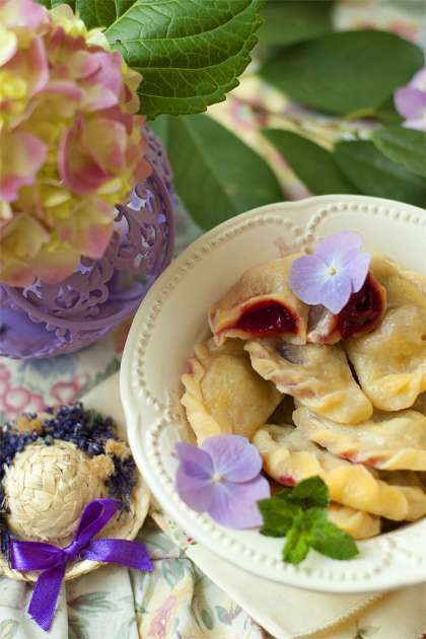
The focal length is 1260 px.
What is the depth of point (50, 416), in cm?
65.9
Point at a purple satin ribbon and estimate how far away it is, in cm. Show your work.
Location: (73, 553)
Edge pixels: (29, 604), (137, 542)
Span in pixels = sqrt((137 - 29)^2 + (604 - 542)^2) = 125 px
Physical span ≈ 6.0 cm
Depth = focal length * physical span / span in pixels = 1260 * 6.0 / 125 = 60.5 cm
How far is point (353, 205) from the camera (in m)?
0.61
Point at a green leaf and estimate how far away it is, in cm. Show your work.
Location: (344, 70)
Edge pixels: (265, 78), (423, 60)
Span in pixels = sqrt((423 - 265)^2 + (78 - 60)^2) = 159 px
Physical span ≈ 10.0 cm
Depth = focal length * physical span / span in pixels = 1260 * 10.0 / 159 = 79.2 cm
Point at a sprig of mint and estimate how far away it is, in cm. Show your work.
Location: (305, 522)
Edge pixels: (272, 497), (350, 558)
Span in pixels = sqrt((350 - 272)^2 + (558 - 497)^2) = 99 px
Physical span ≈ 4.1 cm
Depth = focal length * physical span / span in pixels = 1260 * 4.1 / 99 = 52.2 cm
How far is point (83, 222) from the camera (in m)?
0.50
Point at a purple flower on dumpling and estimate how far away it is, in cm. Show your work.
Location: (222, 480)
Edge pixels: (181, 442), (261, 524)
Span in pixels = sqrt((261 - 181)^2 + (524 - 442)^2) = 115 px
Physical span ≈ 4.8 cm
Depth = focal length * physical span / span in pixels = 1260 * 4.8 / 115 = 52.6 cm
